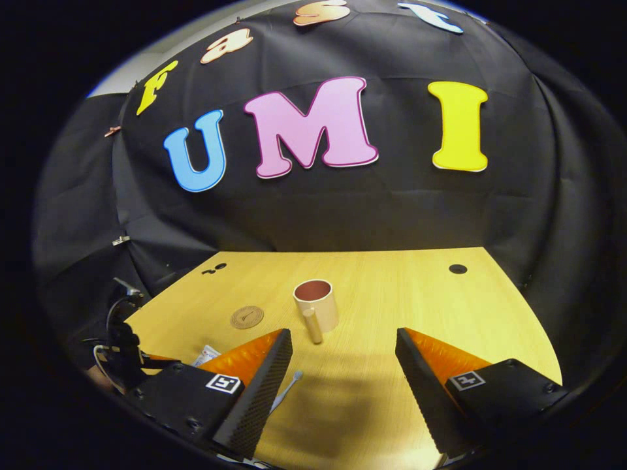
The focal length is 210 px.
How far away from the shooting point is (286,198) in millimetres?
637

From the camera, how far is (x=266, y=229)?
0.740m

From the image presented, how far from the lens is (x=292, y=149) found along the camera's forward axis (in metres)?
0.547

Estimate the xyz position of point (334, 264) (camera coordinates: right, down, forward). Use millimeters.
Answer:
(62, 103, 632)

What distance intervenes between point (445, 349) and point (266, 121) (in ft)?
2.158

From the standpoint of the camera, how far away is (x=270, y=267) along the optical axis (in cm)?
68.8

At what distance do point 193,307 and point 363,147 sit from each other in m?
0.705

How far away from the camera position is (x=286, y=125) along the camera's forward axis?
513 millimetres

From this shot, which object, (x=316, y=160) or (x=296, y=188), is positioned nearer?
(x=316, y=160)

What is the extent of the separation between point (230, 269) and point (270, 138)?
527mm

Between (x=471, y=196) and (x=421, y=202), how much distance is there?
16.0cm

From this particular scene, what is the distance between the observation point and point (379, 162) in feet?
1.681

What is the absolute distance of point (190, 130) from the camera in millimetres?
561

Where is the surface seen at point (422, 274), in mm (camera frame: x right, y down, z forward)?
(277, 115, 479)

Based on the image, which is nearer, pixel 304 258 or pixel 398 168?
pixel 398 168

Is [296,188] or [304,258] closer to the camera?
[296,188]

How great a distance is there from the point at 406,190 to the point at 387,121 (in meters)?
0.228

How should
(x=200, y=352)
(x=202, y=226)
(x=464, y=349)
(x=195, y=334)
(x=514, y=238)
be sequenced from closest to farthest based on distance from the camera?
1. (x=464, y=349)
2. (x=200, y=352)
3. (x=195, y=334)
4. (x=514, y=238)
5. (x=202, y=226)

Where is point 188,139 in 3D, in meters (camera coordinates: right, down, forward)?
(-0.459, -0.383, 0.578)

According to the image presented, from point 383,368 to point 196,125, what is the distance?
89.4 centimetres

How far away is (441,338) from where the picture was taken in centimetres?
27.5

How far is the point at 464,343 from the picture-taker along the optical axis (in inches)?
9.59

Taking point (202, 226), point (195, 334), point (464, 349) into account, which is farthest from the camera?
point (202, 226)
